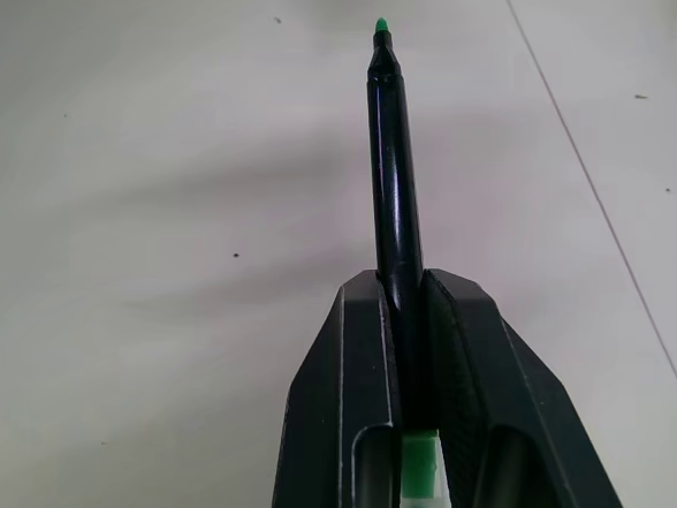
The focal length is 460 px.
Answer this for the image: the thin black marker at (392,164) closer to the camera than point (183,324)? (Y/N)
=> Y.
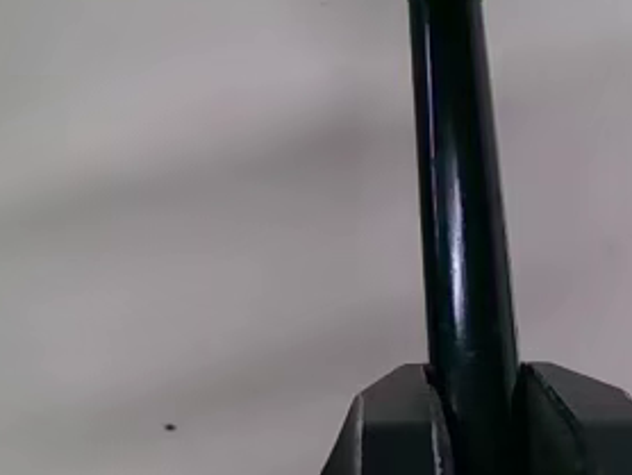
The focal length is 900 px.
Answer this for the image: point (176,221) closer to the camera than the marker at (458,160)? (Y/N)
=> N.
